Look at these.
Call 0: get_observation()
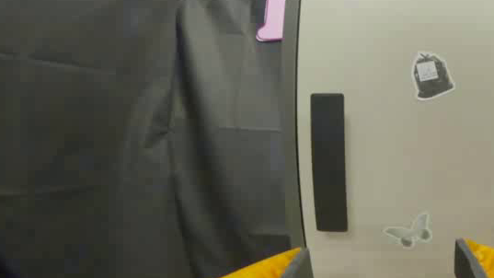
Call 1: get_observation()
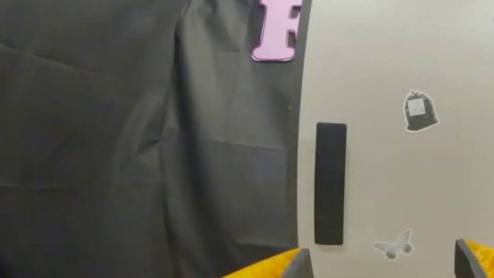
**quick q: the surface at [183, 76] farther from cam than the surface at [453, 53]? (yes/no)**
yes

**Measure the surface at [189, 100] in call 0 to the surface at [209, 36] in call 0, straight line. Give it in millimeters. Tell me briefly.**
I'd say 281 millimetres.

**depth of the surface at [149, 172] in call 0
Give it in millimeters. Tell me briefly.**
Its depth is about 987 millimetres.

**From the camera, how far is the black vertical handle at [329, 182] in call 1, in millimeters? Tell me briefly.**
Roughly 340 millimetres.

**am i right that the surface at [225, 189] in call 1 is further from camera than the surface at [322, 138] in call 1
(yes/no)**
yes

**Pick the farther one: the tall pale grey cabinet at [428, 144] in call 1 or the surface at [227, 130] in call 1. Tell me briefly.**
The more distant is the surface at [227, 130] in call 1.

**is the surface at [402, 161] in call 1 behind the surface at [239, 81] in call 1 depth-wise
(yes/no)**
no

